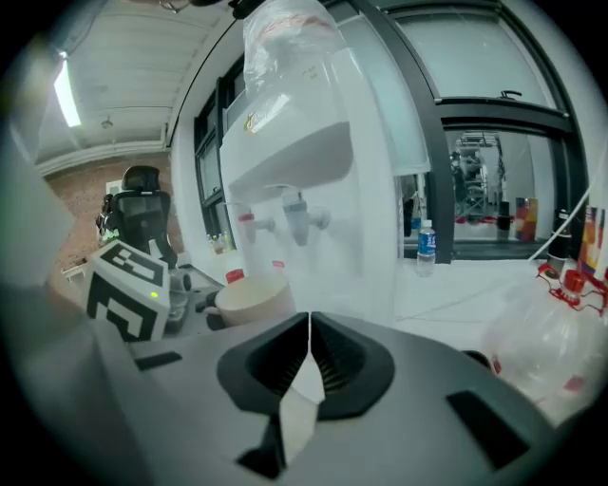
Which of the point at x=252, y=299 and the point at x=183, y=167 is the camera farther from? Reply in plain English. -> Farther: the point at x=183, y=167
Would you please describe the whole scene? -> A white water dispenser with two taps stands in a bright room, with a pale mug in front of it and a box with black-and-white markers to the left. An office chair is in the background on the left, while dark-framed windows and a water bottle with a blue label are on the right. The gripper fills the bottom of the fisheye view.
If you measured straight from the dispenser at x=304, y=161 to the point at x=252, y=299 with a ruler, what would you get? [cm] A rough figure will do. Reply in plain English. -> It's about 16 cm.
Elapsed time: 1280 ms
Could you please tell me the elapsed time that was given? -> The elapsed time given is 1280 ms.
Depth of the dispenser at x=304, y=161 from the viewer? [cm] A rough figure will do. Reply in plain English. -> Somewhere near 15 cm.
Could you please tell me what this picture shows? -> It is a fisheye view over a gripper, facing a white water dispenser with a pale mug in front of it, next to some windows.
